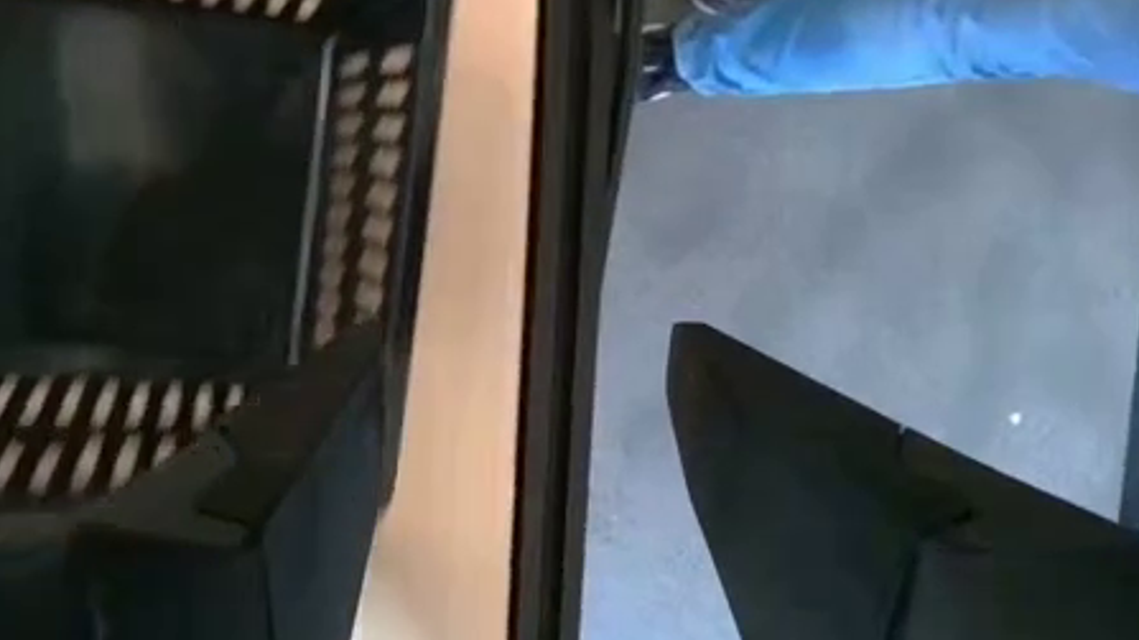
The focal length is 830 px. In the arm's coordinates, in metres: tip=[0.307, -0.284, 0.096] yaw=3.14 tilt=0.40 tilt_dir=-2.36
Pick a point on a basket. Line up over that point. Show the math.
Basket: at (47, 87)
Where the gripper would land: (391, 267)
Gap right in the picture ~ -0.079 m
Gap up in the picture ~ 0.044 m
Picture right, in the arm's axes = (cos(yaw), sin(yaw)) = (cos(3.14), sin(3.14)) = (-1.000, 0.002)
Picture up, in the arm's axes = (-sin(yaw), cos(yaw)) = (-0.002, -1.000)
Move = gap right * picture right + gap up * picture up = -0.079 * (-1.000, 0.002) + 0.044 * (-0.002, -1.000) = (0.079, -0.044) m
New position = tip + move = (0.307, -0.284) + (0.079, -0.044) = (0.386, -0.328) m
Length of the move = sqrt(0.079**2 + (-0.044)**2) = 0.090 m
Lined up already (within 0.02 m)? 0.090 >= 0.02, so no
